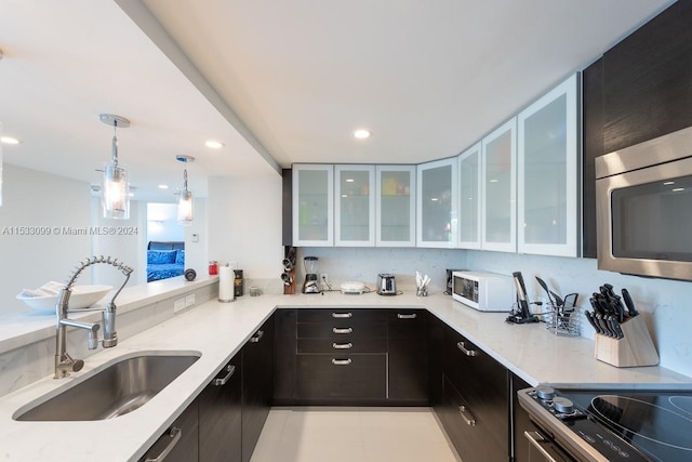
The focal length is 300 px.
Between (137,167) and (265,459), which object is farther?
(137,167)

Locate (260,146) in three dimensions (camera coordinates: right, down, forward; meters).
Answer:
(-0.64, -0.63, 2.27)

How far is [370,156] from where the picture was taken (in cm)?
268

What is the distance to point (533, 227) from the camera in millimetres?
1673

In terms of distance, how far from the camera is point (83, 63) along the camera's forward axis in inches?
42.0

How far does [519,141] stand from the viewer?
1771 mm

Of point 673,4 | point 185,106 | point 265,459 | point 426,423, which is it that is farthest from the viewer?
point 426,423

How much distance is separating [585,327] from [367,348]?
1.52m

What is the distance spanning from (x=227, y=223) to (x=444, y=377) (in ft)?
7.81

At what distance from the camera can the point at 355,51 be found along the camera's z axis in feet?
3.91

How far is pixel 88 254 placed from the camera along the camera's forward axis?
12.6ft

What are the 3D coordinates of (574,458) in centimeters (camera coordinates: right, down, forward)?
(66, 65, 87)

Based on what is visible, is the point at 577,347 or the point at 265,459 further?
the point at 265,459

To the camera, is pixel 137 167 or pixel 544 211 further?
pixel 137 167

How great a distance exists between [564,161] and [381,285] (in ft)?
6.21

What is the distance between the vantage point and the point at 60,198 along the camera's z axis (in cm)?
334

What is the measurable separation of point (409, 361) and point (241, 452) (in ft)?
4.62

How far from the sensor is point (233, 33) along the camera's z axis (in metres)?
1.08

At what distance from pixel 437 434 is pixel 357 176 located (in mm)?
2216

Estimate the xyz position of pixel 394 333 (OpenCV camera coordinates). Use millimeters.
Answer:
(405, 865, 2564)

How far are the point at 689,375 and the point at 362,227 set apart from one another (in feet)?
7.23

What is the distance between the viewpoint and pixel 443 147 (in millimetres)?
2443

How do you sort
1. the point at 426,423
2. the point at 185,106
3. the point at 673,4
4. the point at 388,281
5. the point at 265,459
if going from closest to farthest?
the point at 673,4
the point at 185,106
the point at 265,459
the point at 426,423
the point at 388,281
